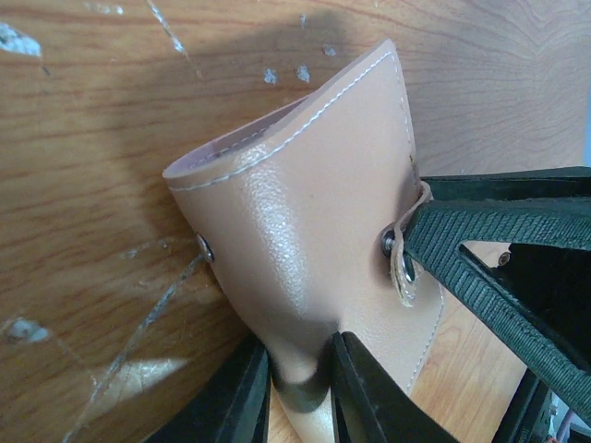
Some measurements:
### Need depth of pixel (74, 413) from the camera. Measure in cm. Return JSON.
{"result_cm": 6.8}

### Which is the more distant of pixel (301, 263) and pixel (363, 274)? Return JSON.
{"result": "pixel (363, 274)"}

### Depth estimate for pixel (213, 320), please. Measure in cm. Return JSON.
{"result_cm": 8.7}

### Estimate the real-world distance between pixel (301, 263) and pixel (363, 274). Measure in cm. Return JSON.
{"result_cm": 2.7}

